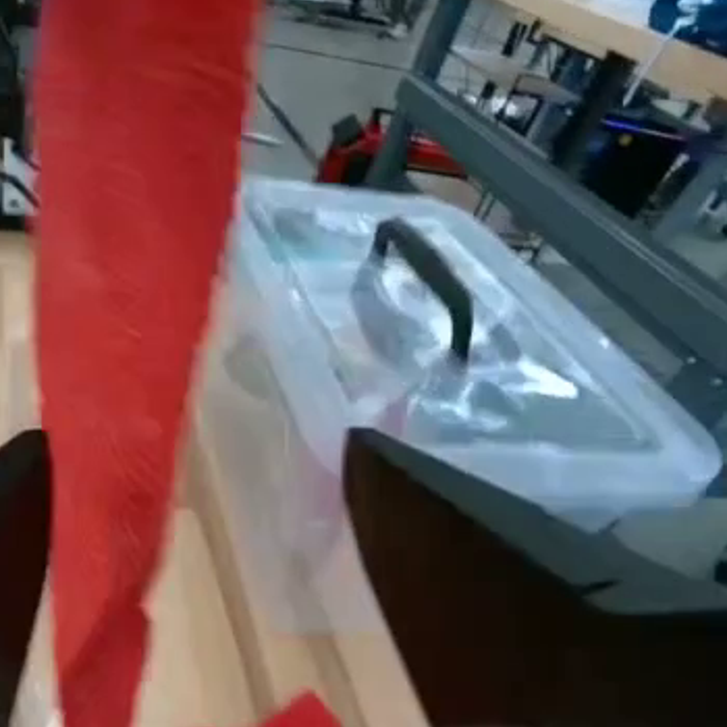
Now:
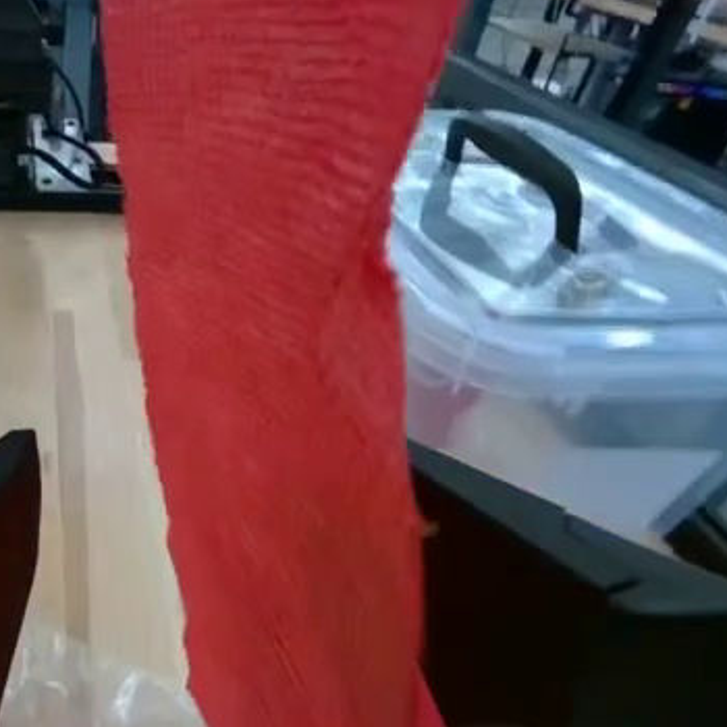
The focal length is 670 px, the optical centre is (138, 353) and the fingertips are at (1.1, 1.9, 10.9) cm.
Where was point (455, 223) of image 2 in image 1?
[379, 303]
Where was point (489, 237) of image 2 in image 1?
[401, 329]
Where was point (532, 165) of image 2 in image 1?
[437, 282]
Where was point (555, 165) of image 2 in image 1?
[452, 285]
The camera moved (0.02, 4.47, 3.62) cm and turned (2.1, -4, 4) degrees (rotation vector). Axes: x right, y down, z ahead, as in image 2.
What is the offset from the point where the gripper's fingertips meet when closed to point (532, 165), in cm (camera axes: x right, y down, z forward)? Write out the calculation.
Same point in image 1: (437, 282)
Lens distortion: small
Corrected for the turn = (437, 282) rotated by (-2.1, 4, -4) degrees = (489, 282)
Shift in y = 282 - 165 = 117 px
Pixels from centre = 282 - 353 = -71 px
Depth = (focal length · move down - pixels from centre · move ahead) / shift = (670 · 4.47 - (-71) · 3.62) / 117 = (2994.9 - (-257.02)) / 117 = 3251.92 / 117 = 27.8 cm
Right of the camera ≈ 16.6 cm
Down from the camera ≈ -7.9 cm
From the fingertips = (right, down, depth) - fingertips = (16.6, -7.9, 27.8) - (1.1, 1.9, 10.9) = (15.5, -9.8, 16.9) cm
If I closed now, would that point be between the fingertips? no
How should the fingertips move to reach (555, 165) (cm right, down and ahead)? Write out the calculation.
Same point in image 1: (452, 285)
Lens distortion: small
Corrected for the turn = (452, 285) rotated by (-2.1, 4, -4) degrees = (505, 284)
Shift in y = 284 - 165 = 119 px
Pixels from centre = 284 - 353 = -69 px
Depth = (focal length · move down - pixels from centre · move ahead) / shift = (670 · 4.47 - (-69) · 3.62) / 119 = (2994.9 - (-249.78)) / 119 = 3244.68 / 119 = 27.3 cm
Right of the camera ≈ 17.3 cm
Down from the camera ≈ -7.8 cm
From the fingertips = (right, down, depth) - fingertips = (17.3, -7.8, 27.3) - (1.1, 1.9, 10.9) = (16.2, -9.7, 16.4) cm
If I closed now, would that point be between the fingertips? no
